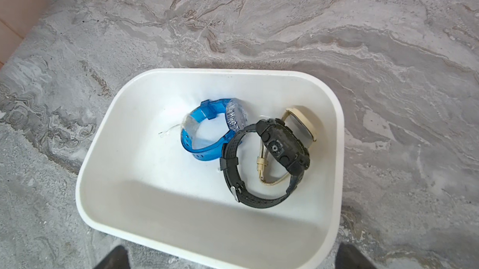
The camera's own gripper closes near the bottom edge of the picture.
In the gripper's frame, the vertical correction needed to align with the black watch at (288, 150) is 3.7 centimeters down.
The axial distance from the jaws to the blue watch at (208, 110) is 21.4 centimeters.
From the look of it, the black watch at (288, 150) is 22.1 centimeters from the camera.
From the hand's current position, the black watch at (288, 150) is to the right.
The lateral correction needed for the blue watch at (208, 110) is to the left.
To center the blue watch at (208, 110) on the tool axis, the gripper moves 3.5 centimeters left and 4.7 centimeters down.
